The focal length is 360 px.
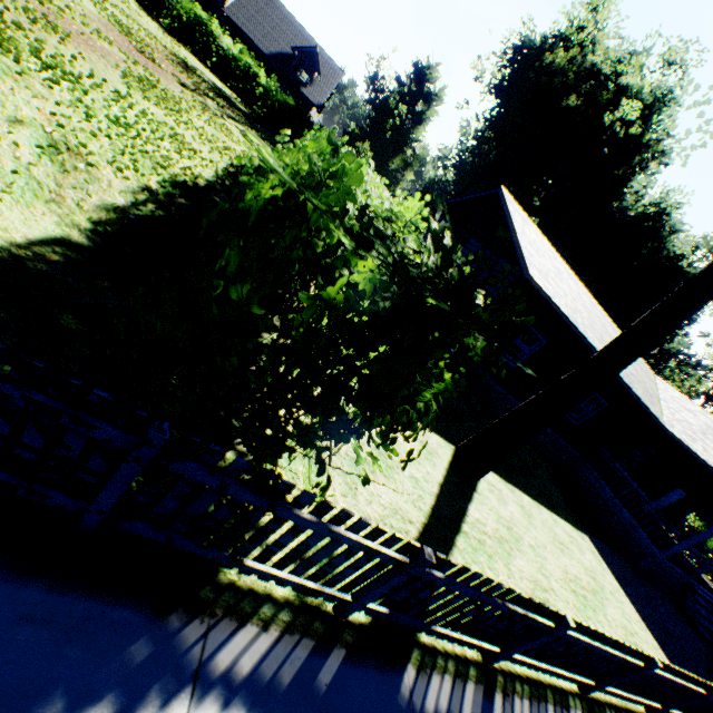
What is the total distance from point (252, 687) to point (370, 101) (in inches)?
2966

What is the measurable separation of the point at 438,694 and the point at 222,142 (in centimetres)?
1361

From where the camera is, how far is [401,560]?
10.6 ft

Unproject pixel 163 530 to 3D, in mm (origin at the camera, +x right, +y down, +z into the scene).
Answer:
(-1512, 1364, 2789)

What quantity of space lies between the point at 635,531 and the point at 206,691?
684 inches

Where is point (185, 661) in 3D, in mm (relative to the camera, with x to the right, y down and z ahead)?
(-1197, 2133, 2496)

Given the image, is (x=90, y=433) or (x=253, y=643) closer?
(x=90, y=433)

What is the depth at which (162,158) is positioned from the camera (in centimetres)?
685

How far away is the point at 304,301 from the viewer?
2051 mm

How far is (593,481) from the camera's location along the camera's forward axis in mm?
16250

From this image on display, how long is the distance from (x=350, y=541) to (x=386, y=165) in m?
77.0

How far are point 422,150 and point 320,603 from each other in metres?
87.7

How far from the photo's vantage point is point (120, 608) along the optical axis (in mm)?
2453

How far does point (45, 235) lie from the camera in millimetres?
4496

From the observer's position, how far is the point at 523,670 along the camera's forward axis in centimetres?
507

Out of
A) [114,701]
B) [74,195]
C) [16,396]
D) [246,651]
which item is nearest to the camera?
[16,396]

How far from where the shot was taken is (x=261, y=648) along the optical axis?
288cm

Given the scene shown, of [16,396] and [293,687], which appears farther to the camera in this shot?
[293,687]

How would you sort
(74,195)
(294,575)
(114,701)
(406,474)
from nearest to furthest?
(114,701), (294,575), (74,195), (406,474)

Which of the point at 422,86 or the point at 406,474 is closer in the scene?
the point at 406,474

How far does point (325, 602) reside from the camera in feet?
12.1

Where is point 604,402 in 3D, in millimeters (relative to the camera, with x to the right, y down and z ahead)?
(10821, 2018, 15562)

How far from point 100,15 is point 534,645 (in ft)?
67.3
